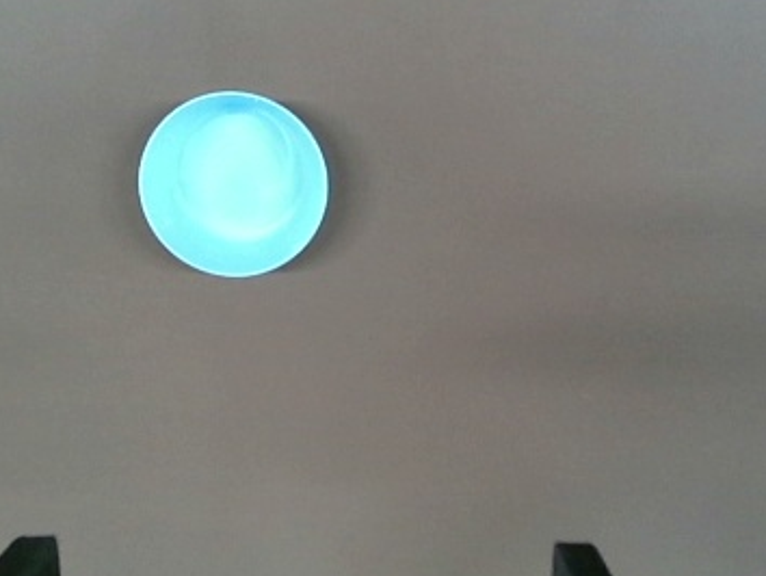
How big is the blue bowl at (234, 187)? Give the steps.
True span ≈ 12.6 cm
Edge pixels: (137, 185), (329, 185)
Span in the image = 329 − 137 = 192 px
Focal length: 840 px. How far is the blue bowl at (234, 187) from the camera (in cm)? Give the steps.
Depth = focal length × true span ÷ span in the image = 840 × 12.6 ÷ 192 = 55.1 cm
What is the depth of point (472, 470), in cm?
64.4
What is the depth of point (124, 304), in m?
0.60
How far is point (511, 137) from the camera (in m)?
0.58
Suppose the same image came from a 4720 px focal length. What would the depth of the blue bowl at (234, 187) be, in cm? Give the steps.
Depth = focal length × true span ÷ span in the image = 4720 × 12.6 ÷ 192 = 309.8 cm
